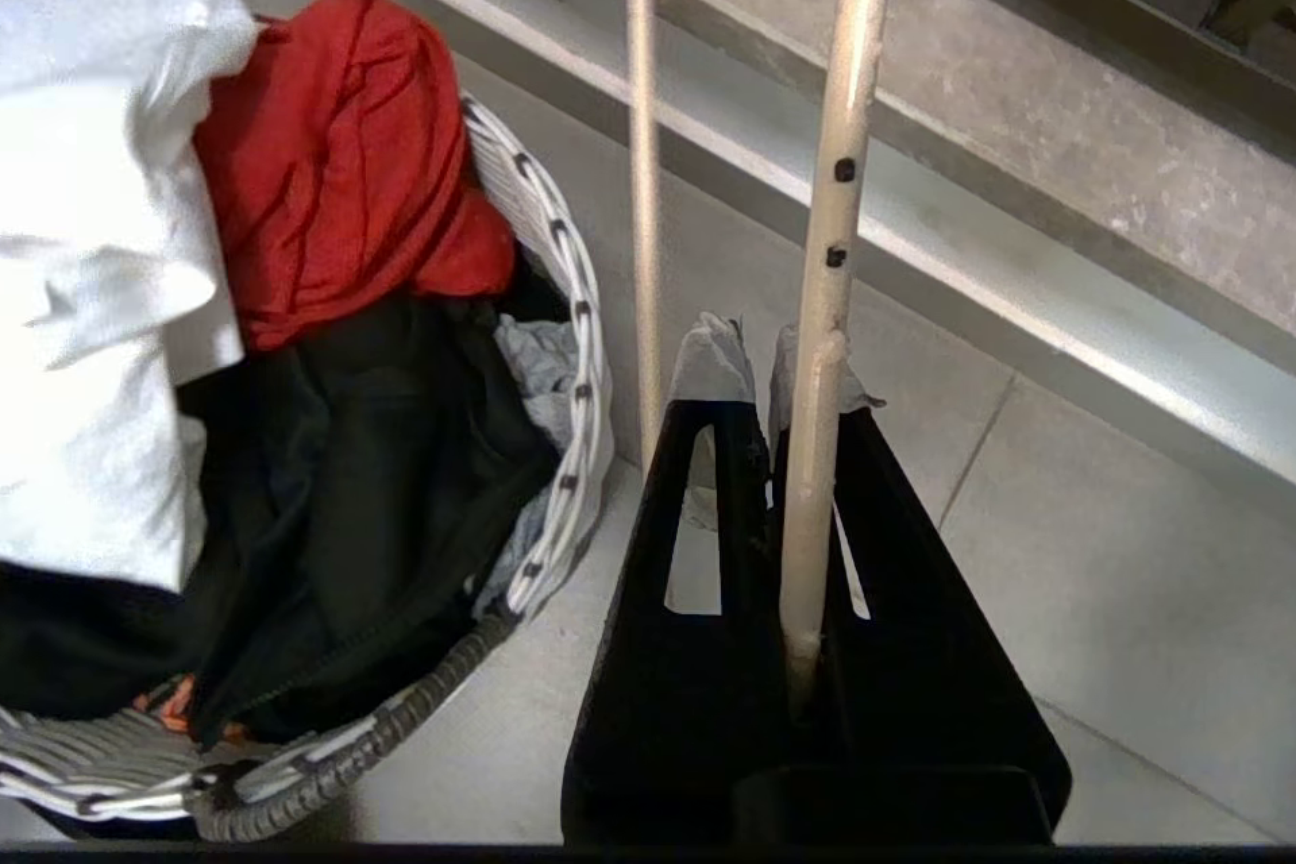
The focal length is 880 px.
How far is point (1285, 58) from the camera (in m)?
0.43
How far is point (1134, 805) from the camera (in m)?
0.67
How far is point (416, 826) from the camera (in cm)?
69.1
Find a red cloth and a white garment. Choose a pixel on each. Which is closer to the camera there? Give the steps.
Red cloth: pixel (354, 213), depth: about 36.7 cm
White garment: pixel (30, 31), depth: about 29.2 cm
Depths: 29.2 < 36.7
Answer: white garment
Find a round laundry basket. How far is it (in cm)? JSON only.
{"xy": [108, 767], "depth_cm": 35.4}
